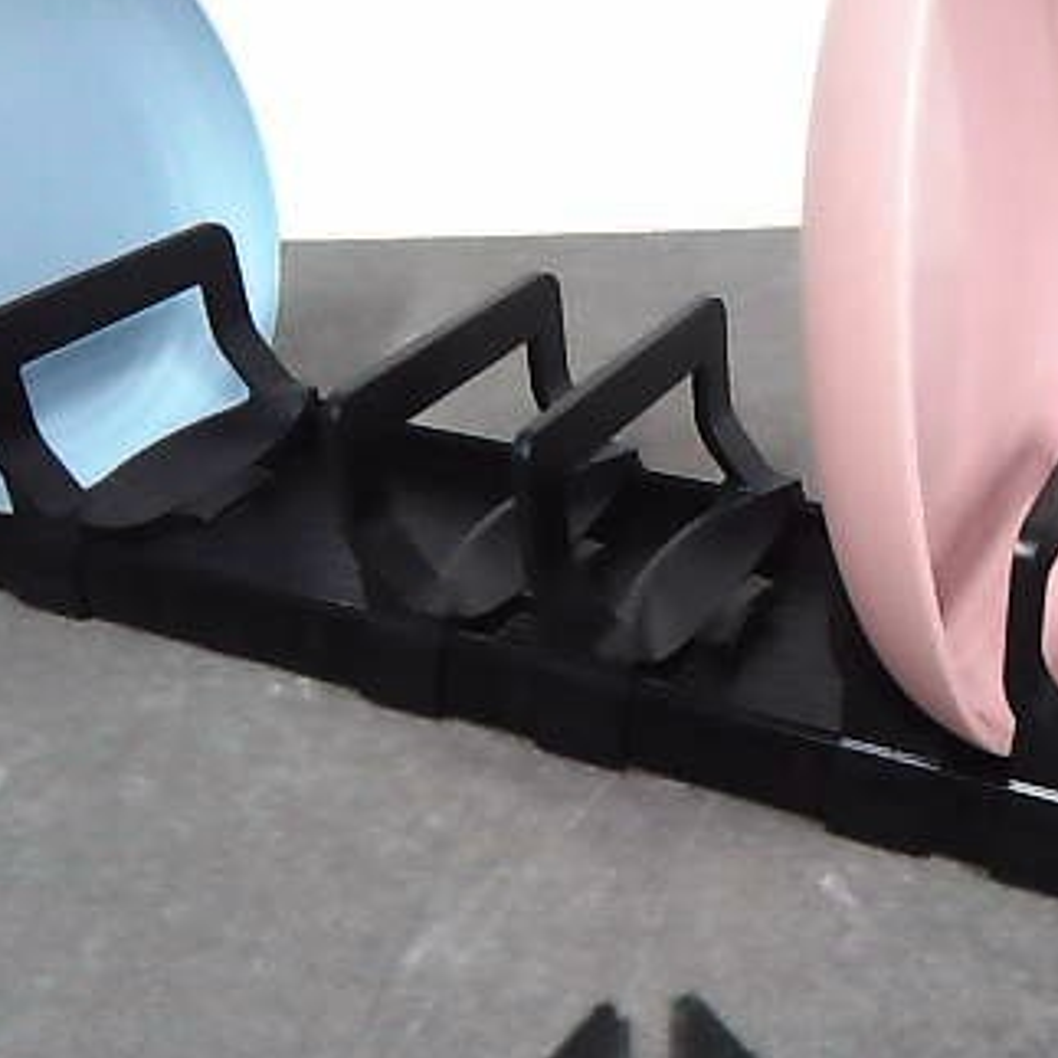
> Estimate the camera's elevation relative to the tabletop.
approximately 0.212 metres
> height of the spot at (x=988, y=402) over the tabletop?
approximately 0.068 metres
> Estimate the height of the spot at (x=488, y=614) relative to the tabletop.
approximately 0.017 metres
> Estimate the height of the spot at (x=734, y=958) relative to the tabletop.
approximately 0.000 metres
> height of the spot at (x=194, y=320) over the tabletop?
approximately 0.050 metres
